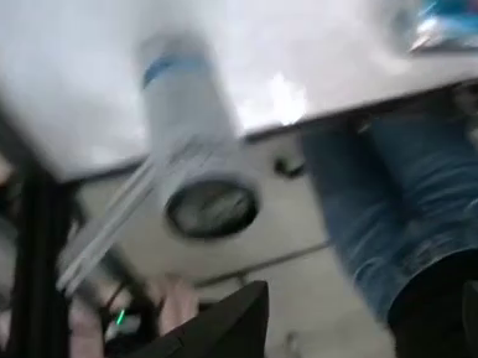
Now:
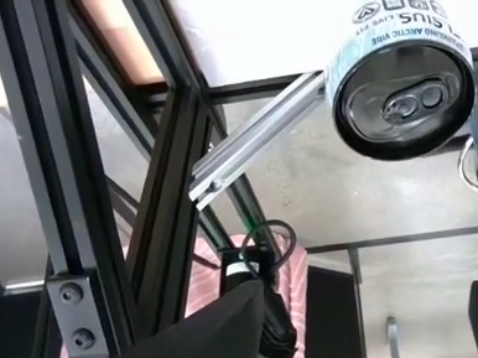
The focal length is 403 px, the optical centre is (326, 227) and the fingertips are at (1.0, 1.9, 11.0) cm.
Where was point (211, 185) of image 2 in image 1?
[76, 270]
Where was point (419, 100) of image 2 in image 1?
[223, 204]
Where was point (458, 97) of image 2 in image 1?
[248, 199]
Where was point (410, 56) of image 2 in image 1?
[207, 184]
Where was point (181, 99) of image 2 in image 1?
[36, 200]
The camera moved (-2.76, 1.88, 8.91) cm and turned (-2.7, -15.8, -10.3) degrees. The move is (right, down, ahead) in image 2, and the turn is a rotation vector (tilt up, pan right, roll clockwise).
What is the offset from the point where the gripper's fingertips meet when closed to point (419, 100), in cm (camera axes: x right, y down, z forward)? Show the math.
Match in image 1: (223, 204)
Lens distortion: small
With the camera's turn undone = (223, 204) rotated by (2.7, 15.8, 10.3) degrees = (343, 178)
Parallax in y = 178 - 100 = 78 px
Pixels from centre = 178 - 227 = -49 px
Depth = (focal length × move down - pixels from centre × move ahead) / parallax = (403 × 1.88 - (-49) × 8.91) / 78 = (757.64 - (-436.59)) / 78 = 1194.23 / 78 = 15.3 cm
Right of the camera = (x - centre x) × depth / focal length = (419 - 326) × 15.3 / 403 = 3.5 cm
Down from the camera = (y - centre y) × depth / focal length = (100 - 227) × 15.3 / 403 = -4.8 cm
Offset = (right, down, depth) - fingertips = (3.5, -4.8, 15.3) - (1.0, 1.9, 11.0) = (2.5, -6.7, 4.3) cm
Between the fingers? no
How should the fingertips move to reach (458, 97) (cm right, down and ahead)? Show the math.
Match in image 1: (248, 199)
Lens distortion: small
With the camera's turn undone = (248, 199) rotated by (2.7, 15.8, 10.3) degrees = (367, 177)
Parallax in x = 367 - 458 = -91 px
Pixels from centre = 367 - 326 = 41 px
Depth = (focal length × move right - pixels from centre × move ahead) / parallax = (403 × (-2.76) - 41 × 8.91) / (-91) = (-1112.28 - 365.31) / (-91) = -1477.59 / (-91) = 16.2 cm
Right of the camera = (x - centre x) × depth / focal length = (458 - 326) × 16.2 / 403 = 5.3 cm
Down from the camera = (y - centre y) × depth / focal length = (97 - 227) × 16.2 / 403 = -5.2 cm
Offset = (right, down, depth) - fingertips = (5.3, -5.2, 16.2) - (1.0, 1.9, 11.0) = (4.3, -7.1, 5.2) cm
Between the fingers? no
